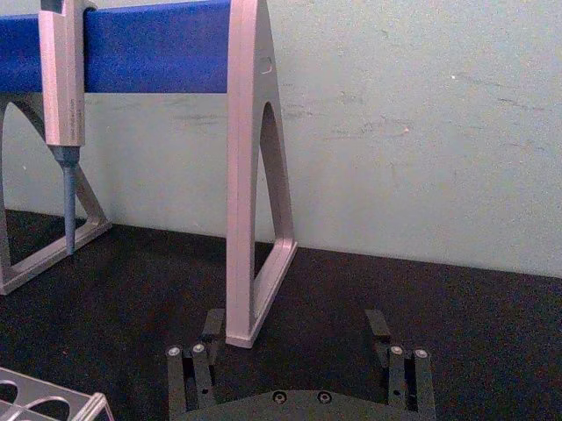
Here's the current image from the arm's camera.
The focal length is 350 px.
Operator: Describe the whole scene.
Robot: A pipette hangs from a stand with a blue crossbar and pale legs on a black surface. A plain, scuffed wall is behind it, and the corner of a rack with round holes shows at the lower left. Two dark gripper fingers reach in from the bottom.
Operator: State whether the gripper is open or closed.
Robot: It is open
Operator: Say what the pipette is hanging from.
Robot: The stand with the blue crossbar
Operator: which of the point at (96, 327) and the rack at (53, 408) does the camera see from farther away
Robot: the point at (96, 327)
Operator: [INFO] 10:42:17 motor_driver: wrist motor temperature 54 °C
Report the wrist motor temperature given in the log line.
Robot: The wrist motor temperature is 54 °C.
